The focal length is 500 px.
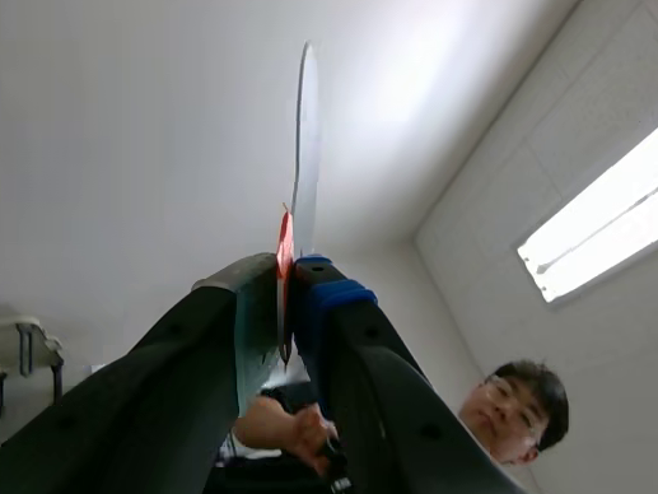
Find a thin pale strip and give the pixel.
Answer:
(303,136)

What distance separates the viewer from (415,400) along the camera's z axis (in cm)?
7.2

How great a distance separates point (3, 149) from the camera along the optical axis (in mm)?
1274

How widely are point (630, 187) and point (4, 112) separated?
173.9cm

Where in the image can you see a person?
(518, 409)

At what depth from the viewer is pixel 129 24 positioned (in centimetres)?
108.6

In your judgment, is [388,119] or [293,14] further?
[388,119]

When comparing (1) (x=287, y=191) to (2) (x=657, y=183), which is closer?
(2) (x=657, y=183)

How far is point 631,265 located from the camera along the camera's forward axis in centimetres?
161.5

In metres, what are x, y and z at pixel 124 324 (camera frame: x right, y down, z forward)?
(-1.041, 0.393, 2.528)

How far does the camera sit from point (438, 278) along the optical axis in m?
2.833

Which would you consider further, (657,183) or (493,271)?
(493,271)

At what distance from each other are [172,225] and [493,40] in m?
1.275

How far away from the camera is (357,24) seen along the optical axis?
130.8 cm

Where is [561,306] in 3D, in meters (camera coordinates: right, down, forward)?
(0.940, 0.239, 1.984)

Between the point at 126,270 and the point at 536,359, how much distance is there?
1843 millimetres

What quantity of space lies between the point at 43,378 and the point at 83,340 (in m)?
0.254

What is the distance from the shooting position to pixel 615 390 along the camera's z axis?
185.9 centimetres

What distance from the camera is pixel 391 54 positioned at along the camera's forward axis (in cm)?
145.0
